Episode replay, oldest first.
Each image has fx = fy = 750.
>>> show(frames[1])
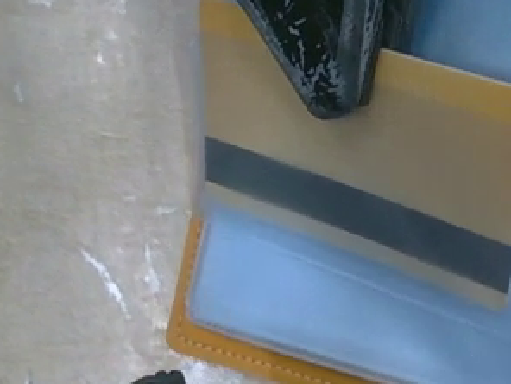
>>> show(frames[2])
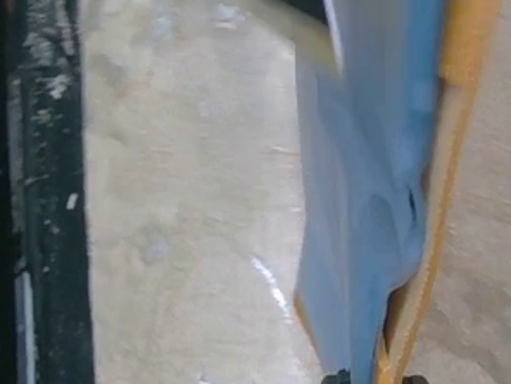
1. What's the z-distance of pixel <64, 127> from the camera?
25.8 centimeters
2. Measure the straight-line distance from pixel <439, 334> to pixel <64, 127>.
13.9 centimeters
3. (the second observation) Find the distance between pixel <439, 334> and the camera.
19.9 centimeters
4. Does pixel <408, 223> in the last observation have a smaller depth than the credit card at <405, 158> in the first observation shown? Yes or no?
yes
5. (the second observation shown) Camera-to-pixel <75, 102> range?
25.7 centimeters
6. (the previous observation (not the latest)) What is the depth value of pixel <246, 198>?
19.1 centimeters
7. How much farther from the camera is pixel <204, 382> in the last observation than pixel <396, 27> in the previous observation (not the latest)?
8.3 centimeters
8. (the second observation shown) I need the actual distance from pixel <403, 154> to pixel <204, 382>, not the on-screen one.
15.0 centimeters
